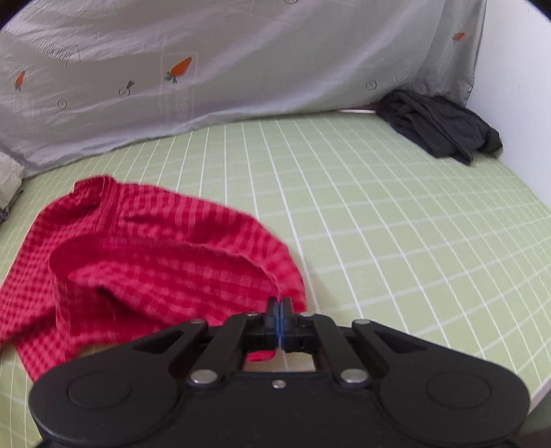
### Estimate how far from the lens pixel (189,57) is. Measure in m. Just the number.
0.407

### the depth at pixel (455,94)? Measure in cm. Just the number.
54.1

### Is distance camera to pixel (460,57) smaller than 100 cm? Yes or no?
Yes.

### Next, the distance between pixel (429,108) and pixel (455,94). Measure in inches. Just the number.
8.4

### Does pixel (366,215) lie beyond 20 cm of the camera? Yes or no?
Yes.

